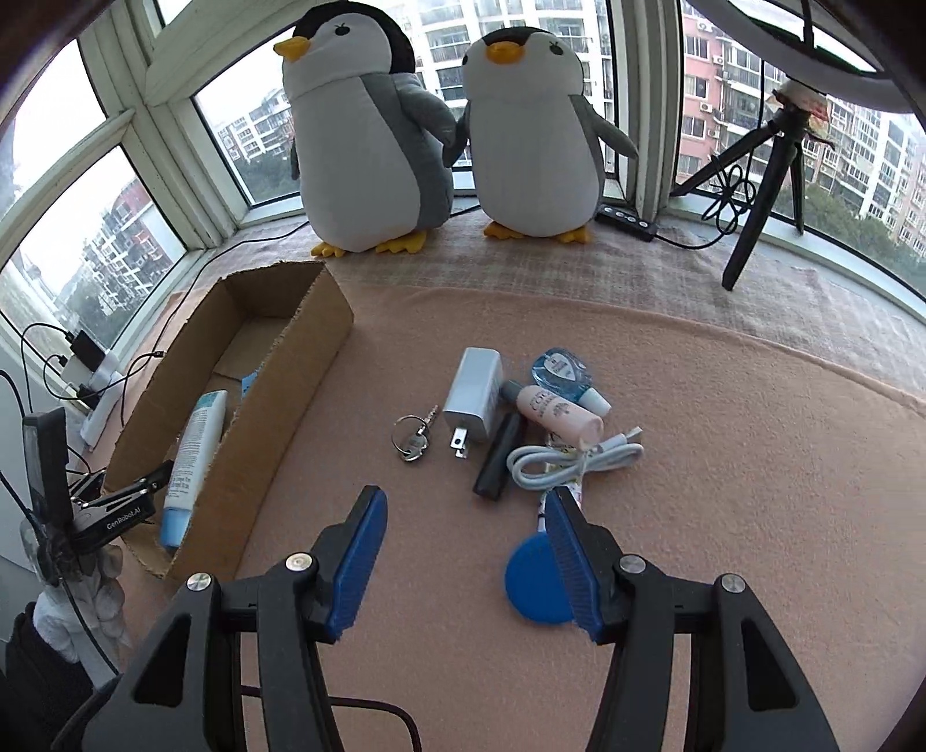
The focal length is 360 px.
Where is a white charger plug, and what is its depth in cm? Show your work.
Pixel: (467, 408)
Edges: (459, 457), (483, 348)
Apparent size = √((483 - 459)² + (457 - 348)²) = 112 px
Physical size ≈ 6.6 cm
Distance = focal length × physical size / apparent size = 360 × 6.6 / 112 = 21.2 cm
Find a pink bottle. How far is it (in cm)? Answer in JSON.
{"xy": [561, 416], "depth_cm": 18.0}
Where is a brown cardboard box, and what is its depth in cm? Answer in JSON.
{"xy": [255, 319], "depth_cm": 33.4}
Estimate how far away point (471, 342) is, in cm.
26.3
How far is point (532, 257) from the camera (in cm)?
30.7
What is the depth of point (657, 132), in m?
0.223
